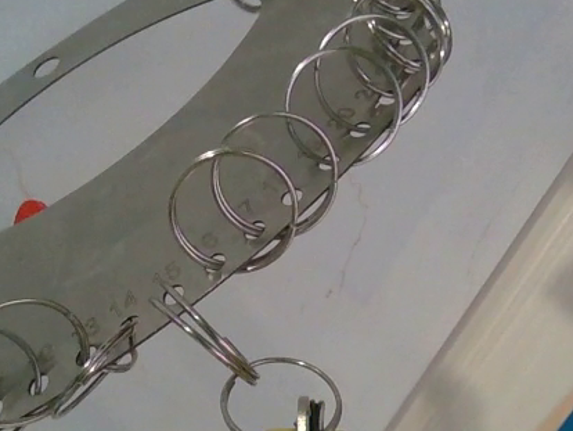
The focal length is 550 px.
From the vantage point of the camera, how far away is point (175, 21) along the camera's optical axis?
0.226 metres

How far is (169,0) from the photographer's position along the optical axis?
8.71 inches

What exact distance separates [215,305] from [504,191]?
0.933 ft

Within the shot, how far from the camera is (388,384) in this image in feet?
1.688

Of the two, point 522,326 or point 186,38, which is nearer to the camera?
point 186,38

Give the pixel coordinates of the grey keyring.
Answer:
(168, 154)

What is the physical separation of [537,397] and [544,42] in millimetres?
329

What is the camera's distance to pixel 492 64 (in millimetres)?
369

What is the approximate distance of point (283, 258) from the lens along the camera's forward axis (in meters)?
0.333

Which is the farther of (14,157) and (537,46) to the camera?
(537,46)

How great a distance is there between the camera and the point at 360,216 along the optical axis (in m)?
0.361

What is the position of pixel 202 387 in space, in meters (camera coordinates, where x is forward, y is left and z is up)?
(0.346, 0.054, -0.111)

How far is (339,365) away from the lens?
0.438 meters

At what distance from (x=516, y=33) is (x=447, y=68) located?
69 millimetres

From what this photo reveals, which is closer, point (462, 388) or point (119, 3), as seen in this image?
point (119, 3)

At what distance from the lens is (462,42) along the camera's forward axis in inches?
13.39

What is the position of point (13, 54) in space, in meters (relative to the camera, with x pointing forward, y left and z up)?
(0.197, 0.095, 0.056)

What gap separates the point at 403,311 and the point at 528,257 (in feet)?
0.580
